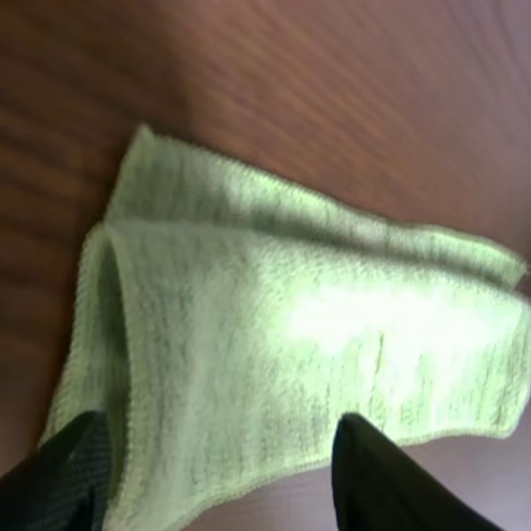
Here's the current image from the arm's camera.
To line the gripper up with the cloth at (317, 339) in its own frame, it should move 40 millimetres right and 38 millimetres down.
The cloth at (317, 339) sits 104 millimetres from the gripper's fingertips.
